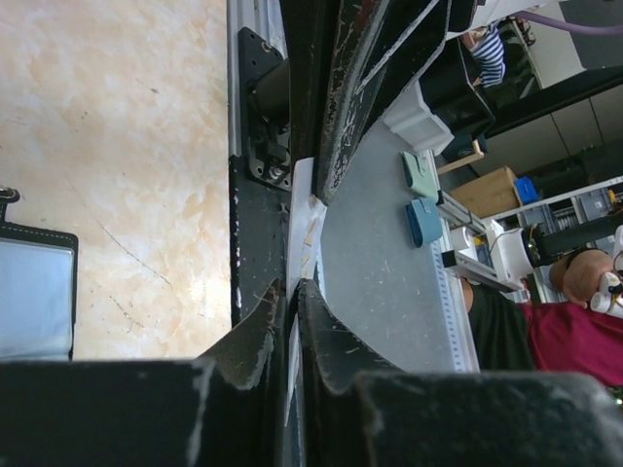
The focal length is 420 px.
For point column 618, row 148 versus point column 145, row 229, the deeper object is point column 618, row 148.
The estimated depth of point column 552, row 65 from the camera is 390.1 cm.
From the viewpoint of this photo, point column 199, row 258 is 34.7 cm away.
Point column 476, row 200 has a depth from the camera of 421.8 cm.
Measured from the camera, the farther of point column 267, row 66 and point column 316, row 294 is point column 267, row 66.
Taking depth into account, point column 199, row 258 and point column 618, row 148 are 453.0 cm apart.
